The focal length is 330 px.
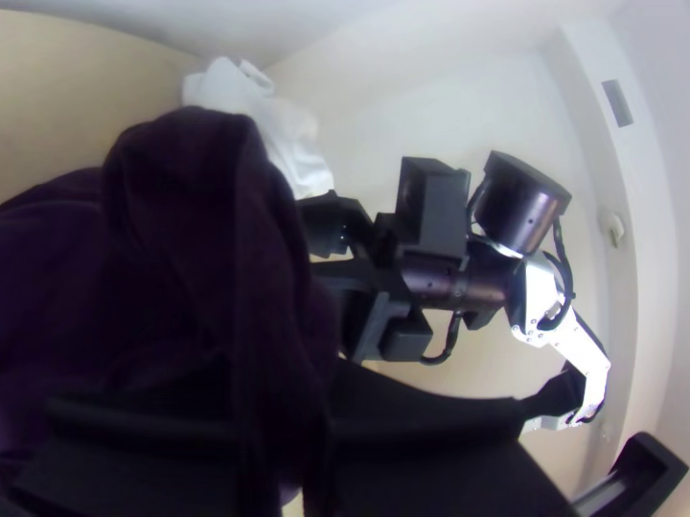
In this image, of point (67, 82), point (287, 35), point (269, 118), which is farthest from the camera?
point (287, 35)

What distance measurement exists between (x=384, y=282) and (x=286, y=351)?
0.098 metres

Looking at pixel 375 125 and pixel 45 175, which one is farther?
pixel 375 125

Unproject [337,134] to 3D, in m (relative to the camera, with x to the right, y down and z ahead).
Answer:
(-0.022, -0.676, 1.721)

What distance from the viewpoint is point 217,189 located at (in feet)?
0.353

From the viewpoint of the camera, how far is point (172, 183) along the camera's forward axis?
0.108 meters

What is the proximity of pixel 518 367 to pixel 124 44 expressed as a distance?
180.2cm

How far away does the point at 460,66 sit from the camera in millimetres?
1406

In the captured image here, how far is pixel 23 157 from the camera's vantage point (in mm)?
140

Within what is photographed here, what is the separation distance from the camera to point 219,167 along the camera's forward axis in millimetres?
108

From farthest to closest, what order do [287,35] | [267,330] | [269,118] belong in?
1. [287,35]
2. [269,118]
3. [267,330]

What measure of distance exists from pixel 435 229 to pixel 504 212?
5.4 cm

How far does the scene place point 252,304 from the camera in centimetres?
8.0

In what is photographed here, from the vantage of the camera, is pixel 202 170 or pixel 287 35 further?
pixel 287 35

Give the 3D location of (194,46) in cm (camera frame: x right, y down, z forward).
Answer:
(-32.7, -50.6, 59.9)

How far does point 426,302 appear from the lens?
8.67 inches

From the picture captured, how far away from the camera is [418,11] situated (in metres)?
0.792

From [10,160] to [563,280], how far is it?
424 mm

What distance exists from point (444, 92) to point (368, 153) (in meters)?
0.535

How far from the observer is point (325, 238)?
26.2 centimetres

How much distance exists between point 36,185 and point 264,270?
206 millimetres

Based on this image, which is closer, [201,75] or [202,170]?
[202,170]

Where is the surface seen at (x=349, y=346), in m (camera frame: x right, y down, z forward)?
(0.003, 0.046, 0.172)
